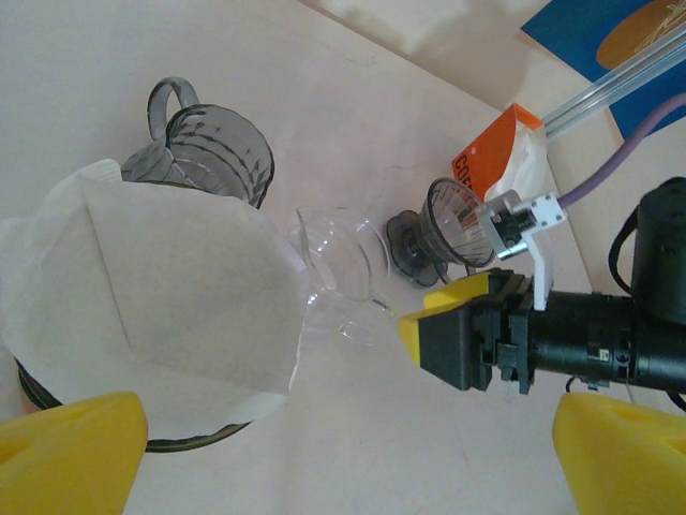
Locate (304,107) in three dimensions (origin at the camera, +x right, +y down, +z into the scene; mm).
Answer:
(-45, -174, 491)

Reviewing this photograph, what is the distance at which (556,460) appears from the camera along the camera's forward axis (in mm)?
516

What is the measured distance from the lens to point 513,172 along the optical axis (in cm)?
53.3

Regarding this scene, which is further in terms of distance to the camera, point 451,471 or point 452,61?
point 452,61

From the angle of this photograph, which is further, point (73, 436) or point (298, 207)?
point (298, 207)

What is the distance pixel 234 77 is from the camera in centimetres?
44.5

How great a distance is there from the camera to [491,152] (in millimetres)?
560

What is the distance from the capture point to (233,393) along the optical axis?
16.7 cm

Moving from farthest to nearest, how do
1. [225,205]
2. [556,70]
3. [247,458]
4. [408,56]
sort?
1. [556,70]
2. [408,56]
3. [247,458]
4. [225,205]

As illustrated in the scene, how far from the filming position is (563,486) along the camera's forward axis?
19.91 inches

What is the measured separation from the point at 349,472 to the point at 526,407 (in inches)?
11.04

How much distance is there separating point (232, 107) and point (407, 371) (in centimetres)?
32.3

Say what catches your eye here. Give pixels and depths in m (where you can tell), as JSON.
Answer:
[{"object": "dark-rimmed vessel", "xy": [183, 444]}, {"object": "white paper coffee filter", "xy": [162, 311], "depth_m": 0.200}]

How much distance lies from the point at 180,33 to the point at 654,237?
444mm

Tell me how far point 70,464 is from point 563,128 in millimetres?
1010

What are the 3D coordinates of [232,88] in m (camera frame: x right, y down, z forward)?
(-0.116, -0.175, 0.437)

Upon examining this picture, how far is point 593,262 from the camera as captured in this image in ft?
2.66

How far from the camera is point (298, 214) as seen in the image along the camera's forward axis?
422mm
